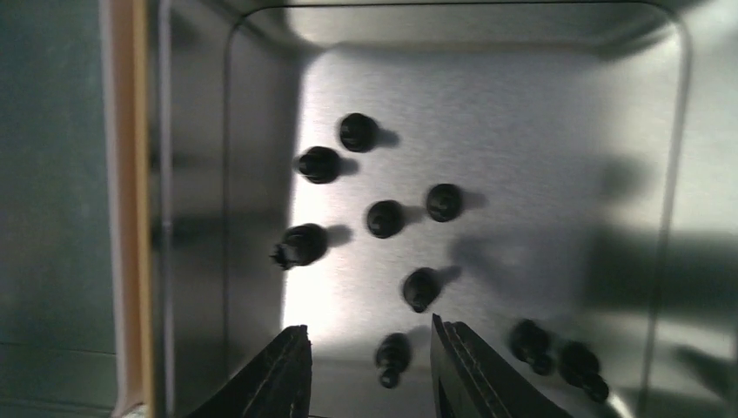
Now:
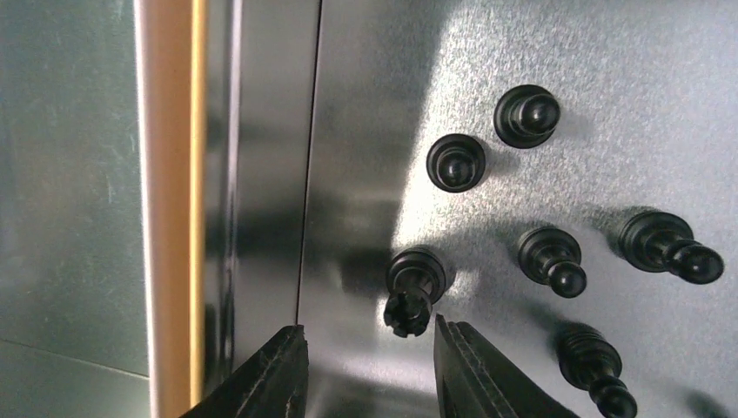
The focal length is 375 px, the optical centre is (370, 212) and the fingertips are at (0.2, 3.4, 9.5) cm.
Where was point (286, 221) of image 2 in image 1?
[212, 220]
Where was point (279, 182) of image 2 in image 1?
[204, 195]
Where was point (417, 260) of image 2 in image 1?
[301, 231]
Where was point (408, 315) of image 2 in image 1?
[288, 258]
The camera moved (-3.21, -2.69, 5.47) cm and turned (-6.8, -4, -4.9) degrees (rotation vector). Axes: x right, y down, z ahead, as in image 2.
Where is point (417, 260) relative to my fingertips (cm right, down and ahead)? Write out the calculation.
Match in image 1: (301, 231)
Lens distortion: small
Without the rotation = (301, 231) rotated by (6.8, 4, 4.9) degrees = (328, 182)
Shift in x = 328 - 417 = -89 px
Pixels from centre = 328 - 370 = -42 px
Depth = (focal length * move right - pixels from centre * move ahead) / shift = (375 * (-3.21) - (-42) * 5.47) / (-89) = (-1203.75 - (-229.74)) / (-89) = -974.01 / (-89) = 10.9 cm
Right of the camera = (x - centre x) * depth / focal length = (417 - 370) * 10.9 / 375 = 1.4 cm
Down from the camera = (y - centre y) * depth / focal length = (260 - 212) * 10.9 / 375 = 1.4 cm
From the fingertips = (right, down, depth) - fingertips = (1.4, 1.4, 10.9) - (0.2, 3.4, 9.5) = (1.2, -2.0, 1.4) cm
If I closed now, would that point be between the fingertips? no
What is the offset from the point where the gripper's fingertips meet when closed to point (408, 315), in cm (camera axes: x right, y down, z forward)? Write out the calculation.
Match in image 1: (288, 258)
Lens distortion: small
Without the rotation = (288, 258) rotated by (6.8, 4, 4.9) degrees = (314, 207)
Shift in y = 207 - 315 = -108 px
Pixels from centre = 207 - 212 = -5 px
Depth = (focal length * move down - pixels from centre * move ahead) / shift = (375 * (-2.69) - (-5) * 5.47) / (-108) = (-1008.75 - (-27.35)) / (-108) = -981.4 / (-108) = 9.1 cm
Right of the camera = (x - centre x) * depth / focal length = (408 - 370) * 9.1 / 375 = 0.9 cm
Down from the camera = (y - centre y) * depth / focal length = (315 - 212) * 9.1 / 375 = 2.5 cm
From the fingertips = (right, down, depth) - fingertips = (0.9, 2.5, 9.1) - (0.2, 3.4, 9.5) = (0.7, -0.9, -0.4) cm
If I closed now, would that point be between the fingertips? yes
